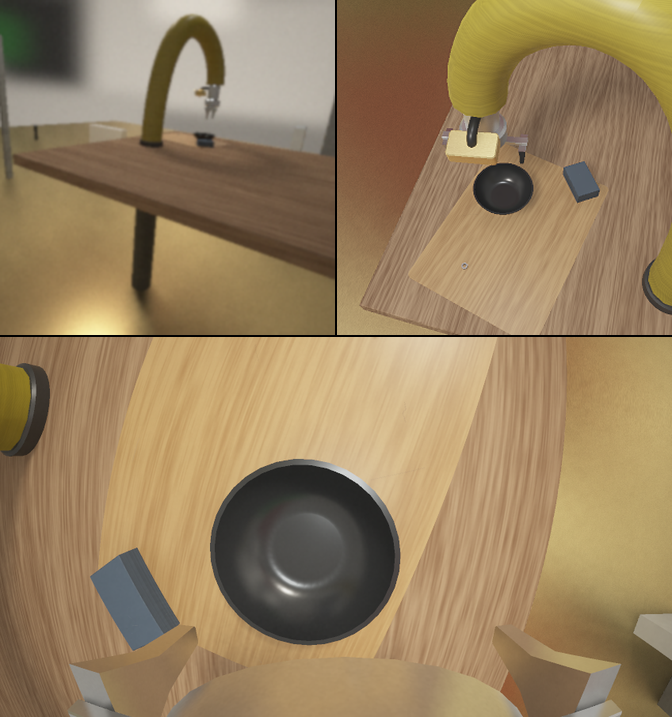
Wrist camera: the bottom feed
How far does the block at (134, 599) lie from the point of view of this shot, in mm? Its depth is about 190 mm.
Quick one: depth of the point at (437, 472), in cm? Roughly 18.8 cm from the viewpoint.
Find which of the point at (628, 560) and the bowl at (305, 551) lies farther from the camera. The point at (628, 560), by depth.
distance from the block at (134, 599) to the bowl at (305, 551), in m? Somewhere around 0.127 m.
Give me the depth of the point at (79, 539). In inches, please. Around 8.3 in.
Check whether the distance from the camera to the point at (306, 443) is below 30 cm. Yes.
